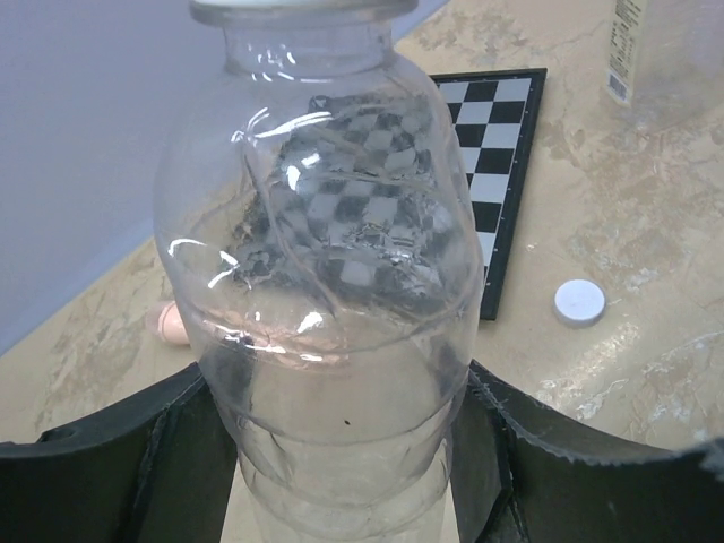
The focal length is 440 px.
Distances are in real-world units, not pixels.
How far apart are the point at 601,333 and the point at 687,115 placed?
25.1cm

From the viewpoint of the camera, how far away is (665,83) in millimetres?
459

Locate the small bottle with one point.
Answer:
[328,283]

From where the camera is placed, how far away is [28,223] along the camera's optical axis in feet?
1.786

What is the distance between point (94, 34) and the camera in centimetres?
47.5

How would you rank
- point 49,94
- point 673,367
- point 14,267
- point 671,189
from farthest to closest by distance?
point 14,267
point 49,94
point 671,189
point 673,367

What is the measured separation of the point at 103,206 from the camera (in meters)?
0.584

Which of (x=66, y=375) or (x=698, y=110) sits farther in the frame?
(x=66, y=375)

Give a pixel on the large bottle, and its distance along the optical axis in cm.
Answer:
(668, 45), 48.3 cm

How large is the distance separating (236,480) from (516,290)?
30.5 centimetres

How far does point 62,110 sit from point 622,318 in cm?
61.6

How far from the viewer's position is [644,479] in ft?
0.142

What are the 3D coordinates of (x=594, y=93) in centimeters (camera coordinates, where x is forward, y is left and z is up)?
(48.3, -24.9, 20.1)

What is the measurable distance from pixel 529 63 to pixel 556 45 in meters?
0.041

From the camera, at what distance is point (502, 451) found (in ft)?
0.254

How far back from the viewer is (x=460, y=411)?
0.361ft

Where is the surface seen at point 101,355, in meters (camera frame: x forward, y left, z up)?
(0.525, 0.322, -0.097)

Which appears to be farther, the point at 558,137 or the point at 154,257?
the point at 154,257

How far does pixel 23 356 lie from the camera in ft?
1.874
